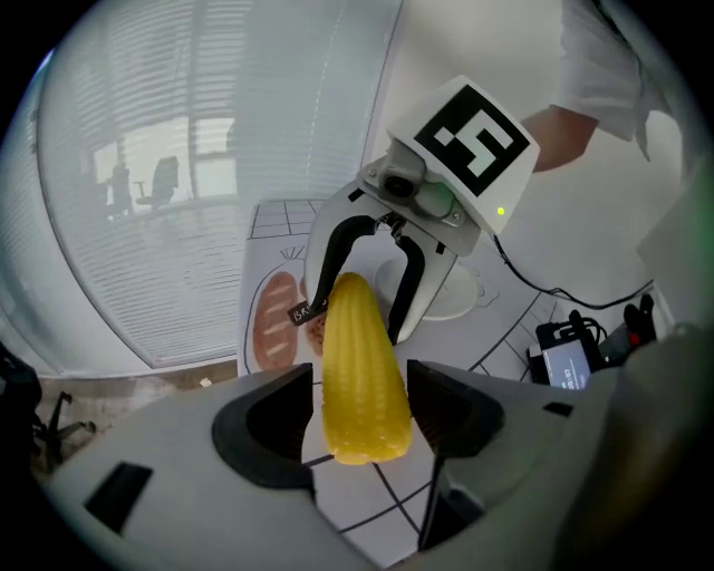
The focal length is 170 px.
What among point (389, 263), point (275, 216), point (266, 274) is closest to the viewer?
point (266, 274)

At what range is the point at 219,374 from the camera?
0.682 meters

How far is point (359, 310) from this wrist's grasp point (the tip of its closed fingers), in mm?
37

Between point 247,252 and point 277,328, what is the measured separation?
14.9 centimetres

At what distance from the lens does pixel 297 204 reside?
0.407 meters

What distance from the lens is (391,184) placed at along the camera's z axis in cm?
9.2

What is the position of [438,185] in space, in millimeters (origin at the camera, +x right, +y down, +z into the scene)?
(52, -63, 94)

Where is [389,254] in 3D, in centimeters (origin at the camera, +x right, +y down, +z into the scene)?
(5.2, -4.8, 28.0)

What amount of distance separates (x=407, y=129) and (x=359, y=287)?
11.6 centimetres

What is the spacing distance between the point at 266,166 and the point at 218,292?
1.480 feet

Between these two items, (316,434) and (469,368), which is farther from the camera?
(469,368)

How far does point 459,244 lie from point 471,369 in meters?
0.124

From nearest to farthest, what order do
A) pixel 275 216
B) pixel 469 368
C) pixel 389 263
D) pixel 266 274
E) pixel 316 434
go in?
pixel 316 434, pixel 469 368, pixel 266 274, pixel 389 263, pixel 275 216

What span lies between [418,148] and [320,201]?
437mm

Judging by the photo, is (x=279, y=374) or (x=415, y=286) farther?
(x=415, y=286)

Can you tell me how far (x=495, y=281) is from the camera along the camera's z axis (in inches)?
11.03

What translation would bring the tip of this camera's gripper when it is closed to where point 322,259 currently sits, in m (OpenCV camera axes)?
(-0.036, -0.072, 0.019)

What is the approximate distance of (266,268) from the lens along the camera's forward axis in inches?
8.01

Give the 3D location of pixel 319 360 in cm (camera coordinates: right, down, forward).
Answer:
(-3.3, 6.4, 13.0)

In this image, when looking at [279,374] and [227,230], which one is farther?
[227,230]

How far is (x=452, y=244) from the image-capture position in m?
0.114

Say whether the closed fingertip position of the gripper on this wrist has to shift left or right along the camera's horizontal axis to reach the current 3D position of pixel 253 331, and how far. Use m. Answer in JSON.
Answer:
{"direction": "left", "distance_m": 0.105}

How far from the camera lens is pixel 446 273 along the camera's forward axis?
12.1cm

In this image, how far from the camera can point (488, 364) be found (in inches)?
5.72

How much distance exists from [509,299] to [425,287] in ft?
0.824

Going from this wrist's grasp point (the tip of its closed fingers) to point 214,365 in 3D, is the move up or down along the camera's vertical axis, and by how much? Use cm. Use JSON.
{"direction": "down", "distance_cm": 39.4}

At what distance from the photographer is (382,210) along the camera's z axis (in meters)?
0.118
